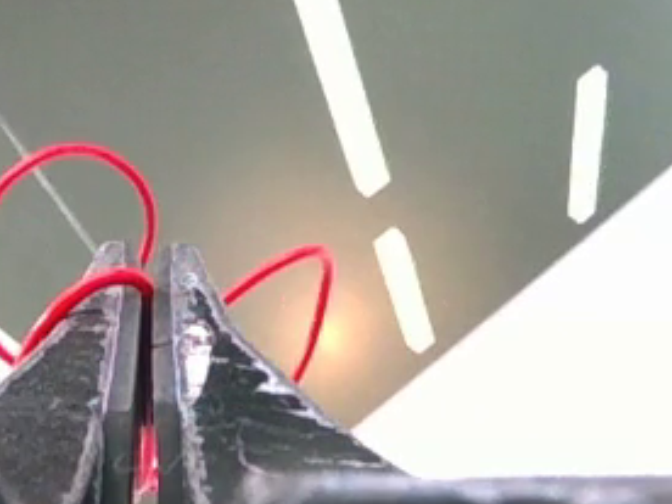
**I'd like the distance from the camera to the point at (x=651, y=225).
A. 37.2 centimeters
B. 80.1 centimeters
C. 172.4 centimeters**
B.

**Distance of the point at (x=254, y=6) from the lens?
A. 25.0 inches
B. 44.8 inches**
B.

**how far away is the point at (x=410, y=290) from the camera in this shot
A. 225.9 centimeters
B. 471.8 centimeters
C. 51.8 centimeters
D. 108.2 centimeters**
D.

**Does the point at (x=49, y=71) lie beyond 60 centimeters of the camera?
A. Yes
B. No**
A.

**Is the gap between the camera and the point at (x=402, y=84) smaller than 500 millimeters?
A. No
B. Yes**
A.

